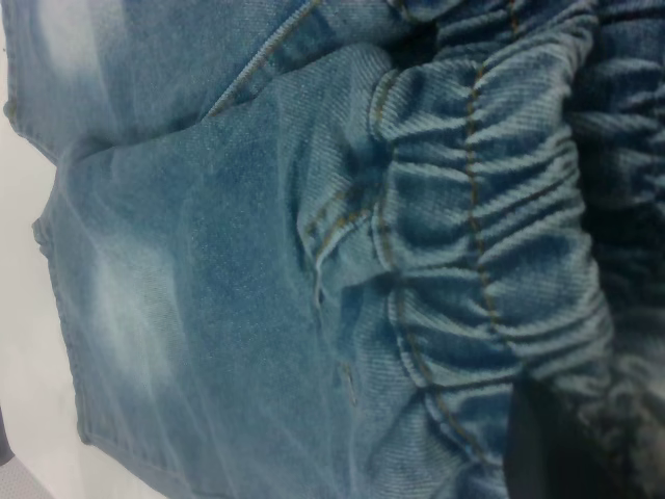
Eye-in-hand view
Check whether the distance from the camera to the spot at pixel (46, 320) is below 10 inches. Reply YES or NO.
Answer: NO
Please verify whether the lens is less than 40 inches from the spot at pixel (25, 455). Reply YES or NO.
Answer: YES
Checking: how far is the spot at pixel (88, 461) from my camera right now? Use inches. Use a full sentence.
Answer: Seen from the camera, the spot at pixel (88, 461) lies at a depth of 20.4 inches.
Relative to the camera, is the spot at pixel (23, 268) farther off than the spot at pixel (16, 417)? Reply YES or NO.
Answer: NO
